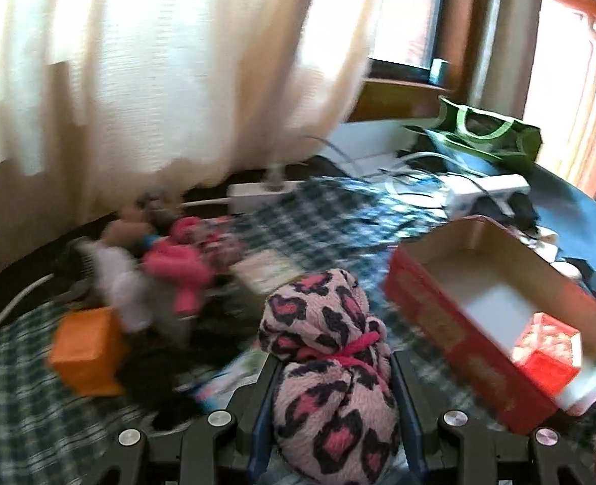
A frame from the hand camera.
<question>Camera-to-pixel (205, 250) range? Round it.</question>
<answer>31 centimeters</answer>
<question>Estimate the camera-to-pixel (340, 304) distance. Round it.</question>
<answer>11 centimeters</answer>
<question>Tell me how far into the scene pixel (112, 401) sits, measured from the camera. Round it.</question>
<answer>20 centimeters</answer>
